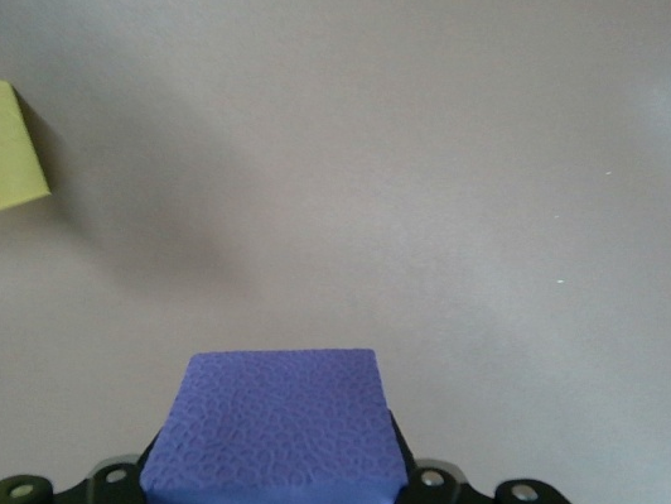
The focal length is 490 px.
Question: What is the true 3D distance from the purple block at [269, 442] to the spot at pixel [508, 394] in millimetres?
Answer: 266

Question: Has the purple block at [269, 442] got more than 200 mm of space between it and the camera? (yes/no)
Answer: no

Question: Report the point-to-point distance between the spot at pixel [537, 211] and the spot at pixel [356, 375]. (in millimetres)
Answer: 211

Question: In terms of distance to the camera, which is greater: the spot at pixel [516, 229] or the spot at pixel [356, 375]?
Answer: spot at pixel [516, 229]

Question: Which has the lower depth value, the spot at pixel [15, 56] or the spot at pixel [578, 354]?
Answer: spot at pixel [15, 56]

